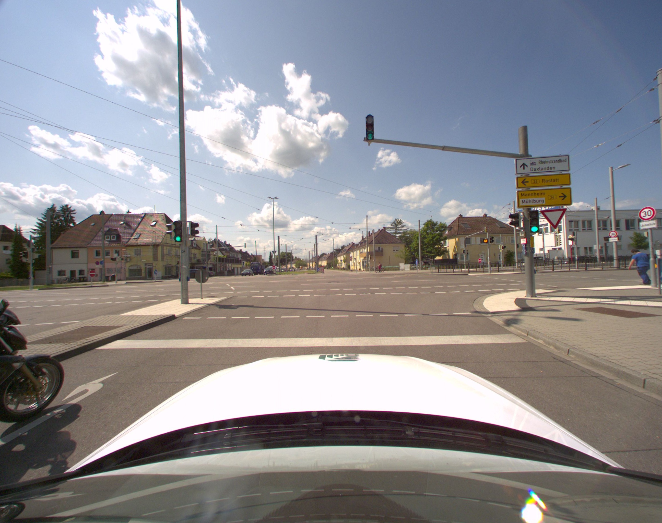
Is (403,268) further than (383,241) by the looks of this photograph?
No

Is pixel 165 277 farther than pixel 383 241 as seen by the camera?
No

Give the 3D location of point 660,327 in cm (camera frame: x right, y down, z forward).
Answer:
(615, 126, 468)

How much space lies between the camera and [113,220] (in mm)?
47610

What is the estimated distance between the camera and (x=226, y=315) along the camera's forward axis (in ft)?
24.1

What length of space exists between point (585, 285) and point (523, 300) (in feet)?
22.9

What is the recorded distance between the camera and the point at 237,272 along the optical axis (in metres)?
69.4

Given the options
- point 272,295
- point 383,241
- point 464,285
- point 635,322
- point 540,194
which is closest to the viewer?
point 635,322

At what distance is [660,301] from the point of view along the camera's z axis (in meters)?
7.26

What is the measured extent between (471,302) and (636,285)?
9489 millimetres

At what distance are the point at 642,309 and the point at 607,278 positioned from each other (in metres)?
12.0

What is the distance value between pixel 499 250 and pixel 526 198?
141 feet

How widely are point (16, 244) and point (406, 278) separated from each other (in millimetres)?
62603

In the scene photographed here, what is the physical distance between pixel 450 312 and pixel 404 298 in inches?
104

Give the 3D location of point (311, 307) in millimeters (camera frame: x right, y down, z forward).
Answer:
(-804, 1579, 8306)

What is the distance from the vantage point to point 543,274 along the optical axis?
59.7 feet

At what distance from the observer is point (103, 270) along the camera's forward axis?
3938cm

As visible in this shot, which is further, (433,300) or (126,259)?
(126,259)

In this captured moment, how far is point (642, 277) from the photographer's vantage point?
38.0 feet

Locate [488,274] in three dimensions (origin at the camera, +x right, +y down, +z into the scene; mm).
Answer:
(12453, 1147, 20166)

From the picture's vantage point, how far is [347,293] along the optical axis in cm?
1166

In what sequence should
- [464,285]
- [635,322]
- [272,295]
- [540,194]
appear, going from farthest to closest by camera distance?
[464,285] > [272,295] > [540,194] > [635,322]

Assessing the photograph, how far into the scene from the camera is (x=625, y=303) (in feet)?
23.4
